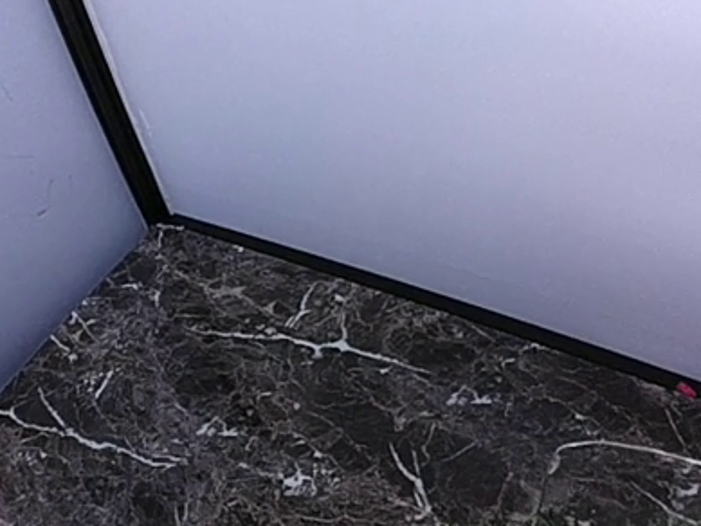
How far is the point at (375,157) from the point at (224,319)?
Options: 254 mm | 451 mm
254 mm
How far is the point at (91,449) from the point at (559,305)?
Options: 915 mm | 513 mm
513 mm
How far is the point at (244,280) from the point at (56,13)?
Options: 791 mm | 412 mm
412 mm
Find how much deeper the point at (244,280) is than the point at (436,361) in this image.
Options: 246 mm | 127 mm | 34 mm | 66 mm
127 mm
